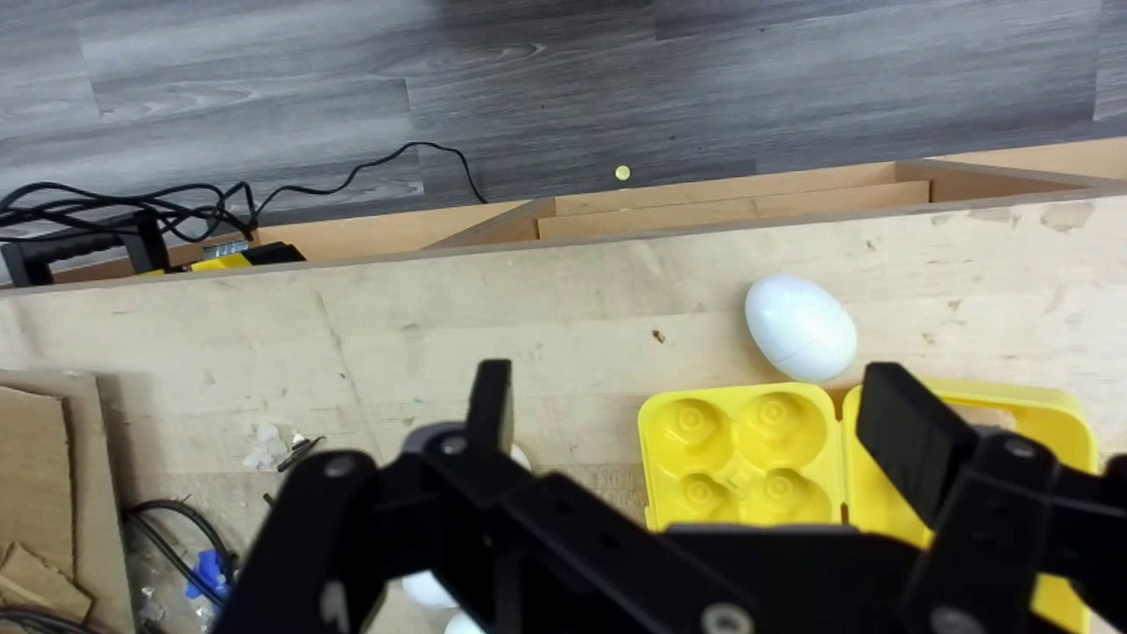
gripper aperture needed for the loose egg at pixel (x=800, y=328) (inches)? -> About 2.4 in across.
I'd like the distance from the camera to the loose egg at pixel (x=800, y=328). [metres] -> That's 0.316 m.
